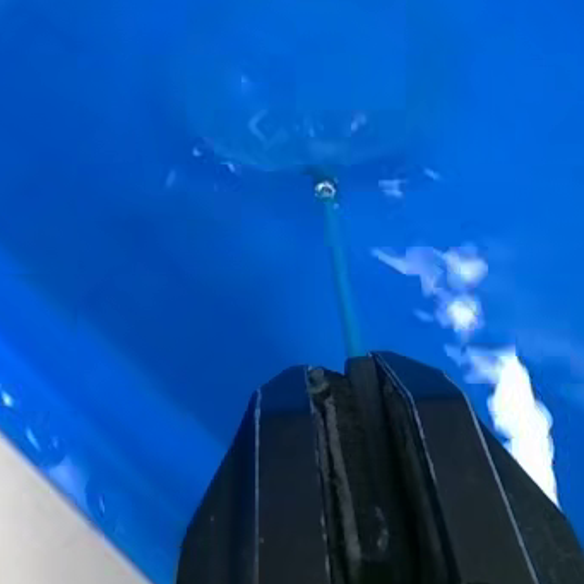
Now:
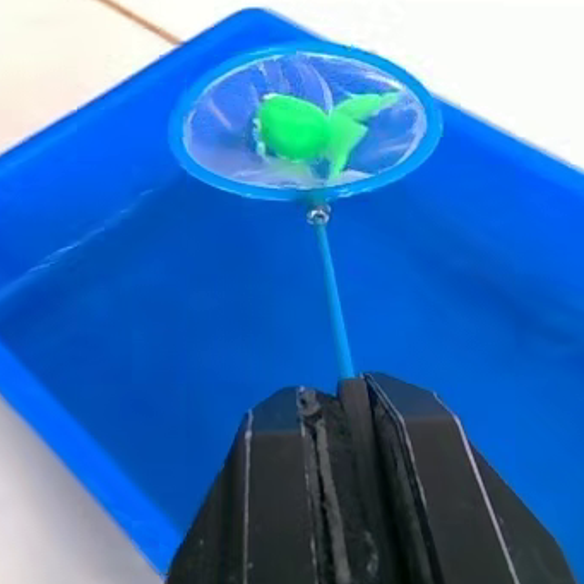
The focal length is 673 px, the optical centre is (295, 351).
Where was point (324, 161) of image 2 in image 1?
out of view
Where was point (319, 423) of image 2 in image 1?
on the gripper
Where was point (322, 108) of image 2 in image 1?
out of view
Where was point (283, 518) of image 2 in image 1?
on the gripper
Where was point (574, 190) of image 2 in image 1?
out of view
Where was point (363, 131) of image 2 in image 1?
out of view
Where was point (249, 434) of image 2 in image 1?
on the gripper
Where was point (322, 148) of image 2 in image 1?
out of view
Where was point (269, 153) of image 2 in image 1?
out of view
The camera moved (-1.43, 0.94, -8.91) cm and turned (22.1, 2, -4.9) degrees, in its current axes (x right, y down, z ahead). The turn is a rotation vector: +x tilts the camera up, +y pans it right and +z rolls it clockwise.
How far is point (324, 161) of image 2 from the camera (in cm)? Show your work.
In image 1: out of view, so can't triangulate
Estimated depth: about 18.4 cm
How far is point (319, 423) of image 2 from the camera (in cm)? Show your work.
In image 1: it moves with the camera, so can't triangulate
Estimated depth: about 7.7 cm
